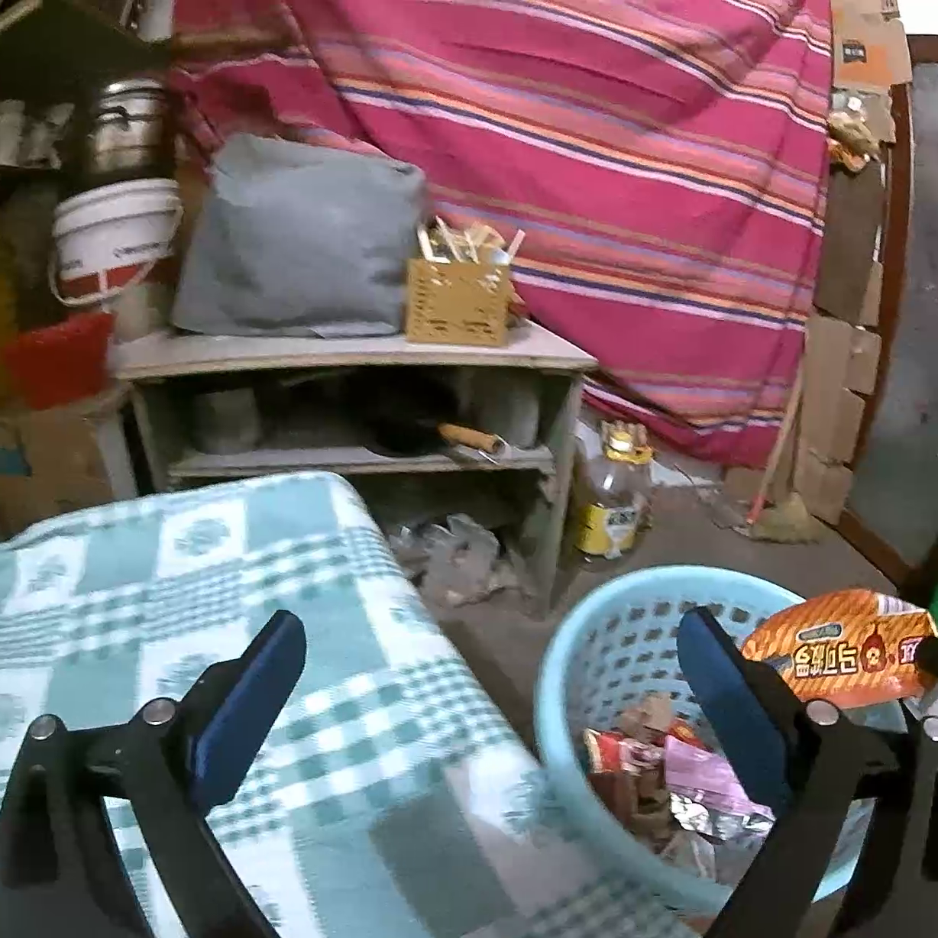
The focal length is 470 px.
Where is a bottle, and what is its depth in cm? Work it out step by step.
Pixel: (613, 513)
Edge pixels: (607, 561), (626, 423)
Size in pixels = sqrt((626 - 607)^2 + (561 - 423)^2) = 139 px
Physical size ≈ 33.6 cm
Distance = focal length * physical size / size in pixels = 470 * 33.6 / 139 = 113.6 cm
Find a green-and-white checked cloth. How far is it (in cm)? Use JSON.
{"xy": [393, 827], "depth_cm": 16.8}
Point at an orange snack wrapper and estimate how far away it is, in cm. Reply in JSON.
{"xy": [842, 648], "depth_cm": 17.6}
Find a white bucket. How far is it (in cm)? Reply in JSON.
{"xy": [138, 231], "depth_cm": 61.7}
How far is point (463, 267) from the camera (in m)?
0.668
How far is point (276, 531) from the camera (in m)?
0.357
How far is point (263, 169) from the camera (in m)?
0.595
